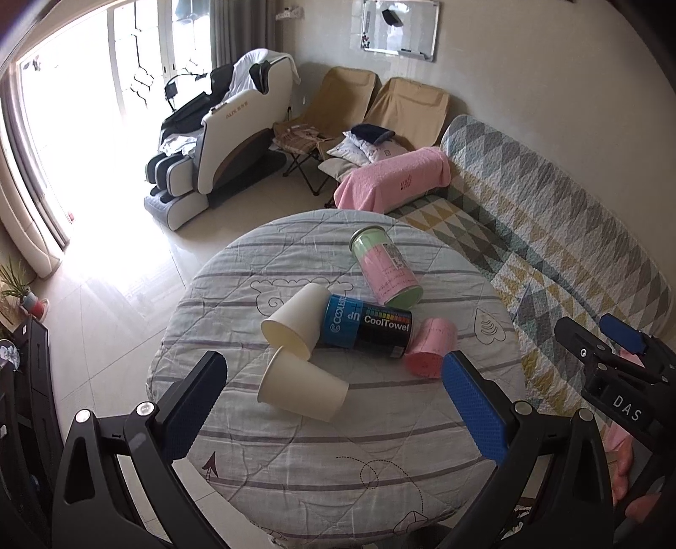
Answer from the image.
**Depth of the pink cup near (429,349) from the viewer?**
In camera coordinates, the pink cup near (429,349) has a depth of 27.8 centimeters.

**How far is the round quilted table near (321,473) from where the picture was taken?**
The depth of the round quilted table near (321,473) is 23.3 centimeters.

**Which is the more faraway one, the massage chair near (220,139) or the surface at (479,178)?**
Of the massage chair near (220,139) and the surface at (479,178), the one sitting further away is the massage chair near (220,139).

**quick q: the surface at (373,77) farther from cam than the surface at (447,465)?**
Yes.

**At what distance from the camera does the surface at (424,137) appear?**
The range from the camera to the surface at (424,137) is 126.2 centimeters.

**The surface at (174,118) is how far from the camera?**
The distance from the camera to the surface at (174,118) is 142.4 centimeters.

